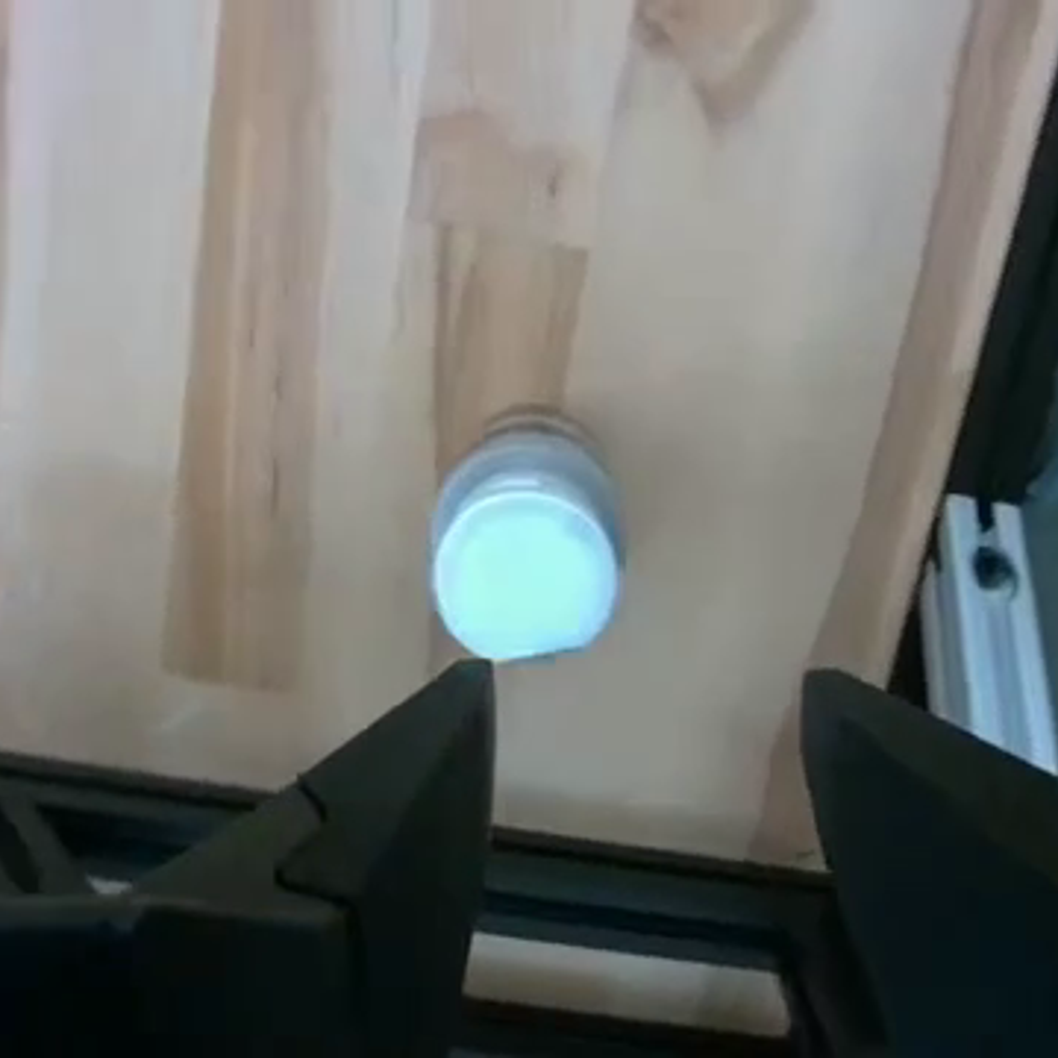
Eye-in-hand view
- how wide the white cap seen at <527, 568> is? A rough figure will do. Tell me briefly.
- To fit around the white cap seen at <527, 568>, the fingers should spread 0.03 metres.
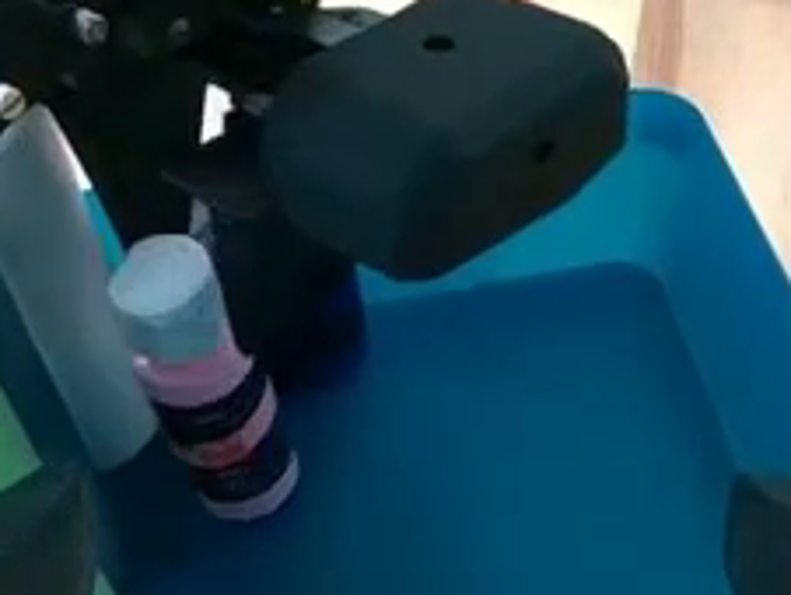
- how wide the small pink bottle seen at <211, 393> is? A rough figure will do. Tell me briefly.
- To fit around the small pink bottle seen at <211, 393>, the fingers should spread 0.03 metres.
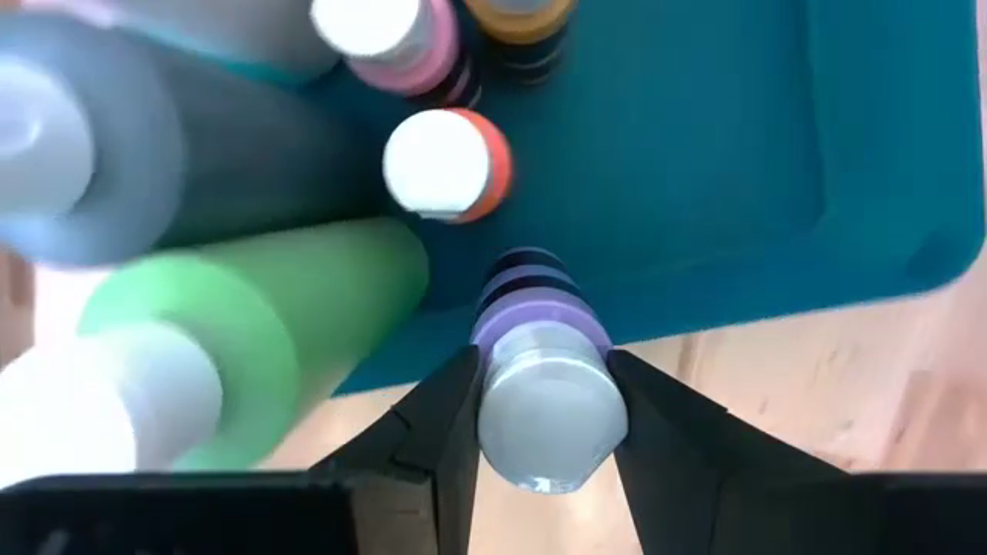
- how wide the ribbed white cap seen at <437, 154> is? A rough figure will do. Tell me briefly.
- To fit around the ribbed white cap seen at <437, 154>, the fingers should spread 0.03 metres.
